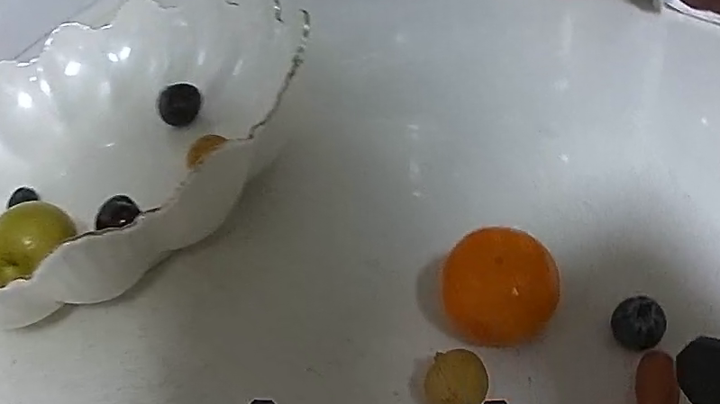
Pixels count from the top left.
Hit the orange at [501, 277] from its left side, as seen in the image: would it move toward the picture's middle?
no
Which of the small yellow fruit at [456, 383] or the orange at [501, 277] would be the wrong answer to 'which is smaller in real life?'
the orange
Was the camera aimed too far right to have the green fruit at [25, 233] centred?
yes
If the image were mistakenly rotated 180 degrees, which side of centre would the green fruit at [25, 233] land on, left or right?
right
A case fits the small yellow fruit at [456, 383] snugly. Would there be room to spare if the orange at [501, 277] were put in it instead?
no
